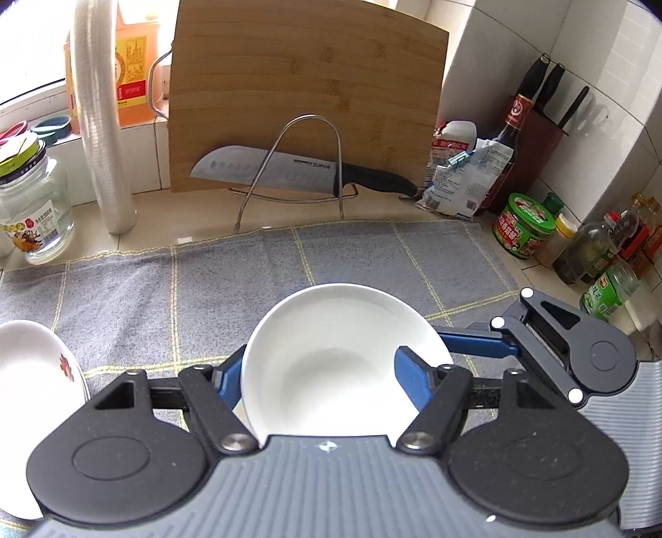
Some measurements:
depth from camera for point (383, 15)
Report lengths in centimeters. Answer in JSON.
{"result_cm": 27.7}
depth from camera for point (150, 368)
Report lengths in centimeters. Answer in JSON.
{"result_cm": 24.3}
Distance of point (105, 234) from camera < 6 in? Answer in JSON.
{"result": false}
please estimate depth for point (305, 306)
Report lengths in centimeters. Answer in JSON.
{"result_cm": 15.1}
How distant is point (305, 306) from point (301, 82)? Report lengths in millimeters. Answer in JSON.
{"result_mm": 280}
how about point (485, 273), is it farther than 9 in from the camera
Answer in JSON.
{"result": true}
